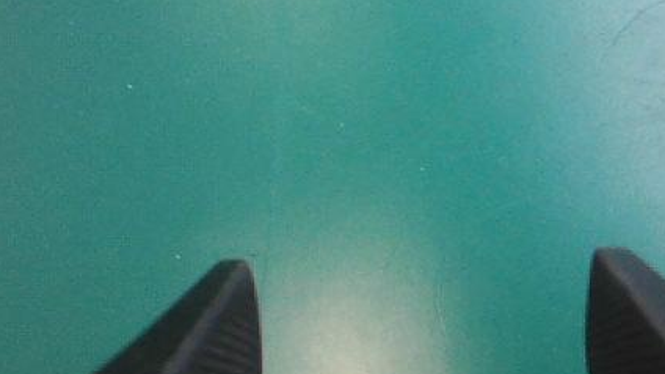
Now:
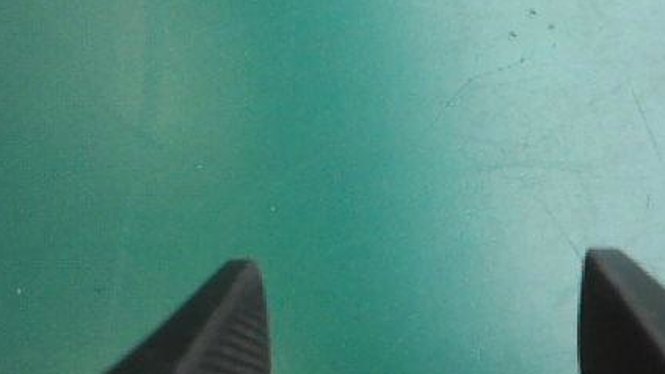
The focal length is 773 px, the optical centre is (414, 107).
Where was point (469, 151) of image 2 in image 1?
[643, 97]
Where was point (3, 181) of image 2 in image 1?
[150, 143]
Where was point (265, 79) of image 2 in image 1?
[403, 22]
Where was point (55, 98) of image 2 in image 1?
[189, 53]
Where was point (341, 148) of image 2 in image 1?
[492, 98]
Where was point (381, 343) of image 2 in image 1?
[552, 315]
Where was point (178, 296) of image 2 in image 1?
[332, 261]
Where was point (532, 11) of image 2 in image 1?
out of view
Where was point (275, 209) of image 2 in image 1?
[425, 168]
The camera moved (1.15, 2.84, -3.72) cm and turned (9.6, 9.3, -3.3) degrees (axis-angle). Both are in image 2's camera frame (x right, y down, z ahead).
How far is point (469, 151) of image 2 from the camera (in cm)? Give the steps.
Same point in image 1: (643, 97)
Lens distortion: small
With the camera's turn undone = (643, 97) rotated by (-9.6, -9.3, 3.3) degrees = (510, 235)
Shift in y = 235 - 151 = 84 px
Pixels from centre = 235 - 107 = 128 px
Depth = (focal length · move down - pixels from centre · move ahead) / shift = (773 · 2.84 - 128 · (-3.72)) / 84 = (2195.32 - (-476.16)) / 84 = 2671.48 / 84 = 31.8 cm
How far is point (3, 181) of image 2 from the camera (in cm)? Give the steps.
Same point in image 1: (150, 143)
Lens distortion: small
With the camera's turn undone = (150, 143) rotated by (-9.6, -9.3, 3.3) degrees = (-13, 262)
Shift in y = 262 - 181 = 81 px
Pixels from centre = 262 - 107 = 155 px
Depth = (focal length · move down - pixels from centre · move ahead) / shift = (773 · 2.84 - 155 · (-3.72)) / 81 = (2195.32 - (-576.6)) / 81 = 2771.92 / 81 = 34.2 cm
